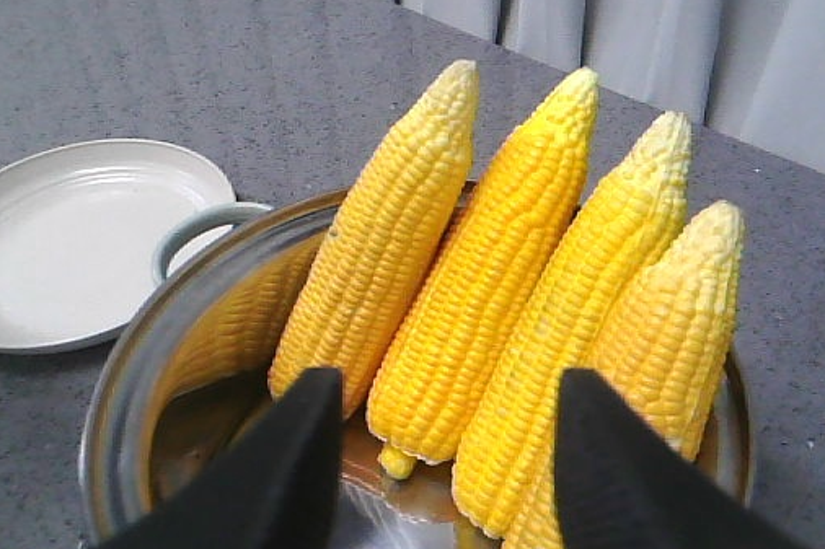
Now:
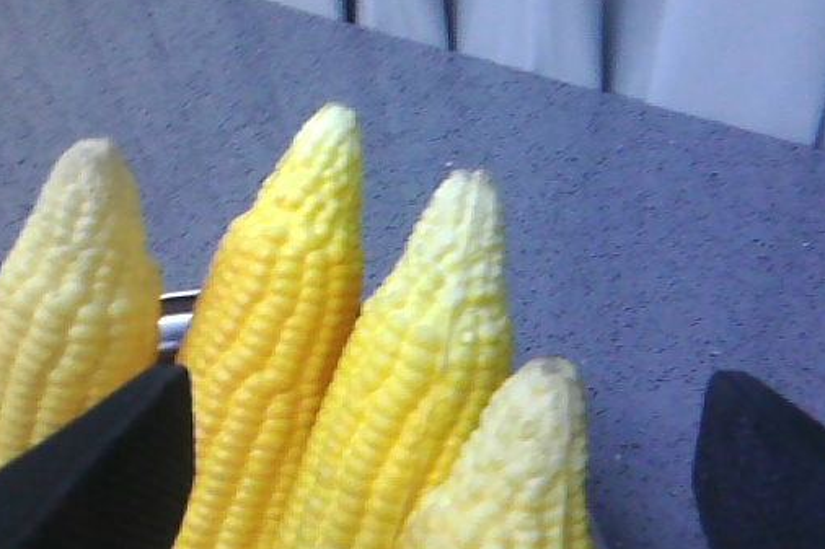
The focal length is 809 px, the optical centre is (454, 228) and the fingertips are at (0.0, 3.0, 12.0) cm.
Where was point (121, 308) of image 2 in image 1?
[460, 159]
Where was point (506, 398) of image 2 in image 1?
[703, 216]
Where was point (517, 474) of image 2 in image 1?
[709, 250]
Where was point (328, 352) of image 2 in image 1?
[565, 211]
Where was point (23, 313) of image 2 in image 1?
[412, 149]
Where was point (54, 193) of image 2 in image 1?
[443, 85]
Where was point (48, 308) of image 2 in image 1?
[427, 148]
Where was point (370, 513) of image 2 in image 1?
[598, 289]
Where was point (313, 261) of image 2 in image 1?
[568, 154]
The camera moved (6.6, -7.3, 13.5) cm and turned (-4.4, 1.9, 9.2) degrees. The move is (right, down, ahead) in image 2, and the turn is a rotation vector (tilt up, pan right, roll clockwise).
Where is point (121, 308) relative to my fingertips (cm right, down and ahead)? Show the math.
Match in image 1: (460, 159)
Lens distortion: small
Without the rotation = (460, 159) rotated by (4.4, -1.9, -9.2) degrees = (417, 98)
Parallax in x = 417 - 121 = 296 px
Pixels from centre = 417 - 454 = -37 px
Depth = (focal length * move right - pixels from centre * move ahead) / parallax = (809 * 6.6 - (-37) * 13.5) / 296 = (5339.4 - (-499.5)) / 296 = 5838.9 / 296 = 19.7 cm
Right of the camera = (x - centre x) * depth / focal length = (121 - 454) * 19.7 / 809 = -8.1 cm
Down from the camera = (y - centre y) * depth / focal length = (308 - 228) * 19.7 / 809 = 1.9 cm
Offset = (right, down, depth) - fingertips = (-8.1, 1.9, 19.7) - (0.0, 3.0, 12.0) = (-8.1, -1.1, 7.7) cm
Is that point where the fingertips would close? no
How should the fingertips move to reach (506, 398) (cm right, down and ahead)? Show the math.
Match in image 1: (703, 216)
Lens distortion: small
Without the rotation = (703, 216) rotated by (4.4, -1.9, -9.2) degrees = (665, 117)
Parallax in y = 117 - 398 = -281 px
Pixels from centre = 117 - 228 = -111 px
Depth = (focal length * move down - pixels from centre * move ahead) / parallax = (809 * (-7.3) - (-111) * 13.5) / (-281) = (-5905.7 - (-1498.5)) / (-281) = -4407.2 / (-281) = 15.7 cm
Right of the camera = (x - centre x) * depth / focal length = (506 - 454) * 15.7 / 809 = 1.0 cm
Down from the camera = (y - centre y) * depth / focal length = (398 - 228) * 15.7 / 809 = 3.3 cm
Offset = (right, down, depth) - fingertips = (1.0, 3.3, 15.7) - (0.0, 3.0, 12.0) = (1.0, 0.3, 3.7) cm
Is that point where the fingertips would close? no
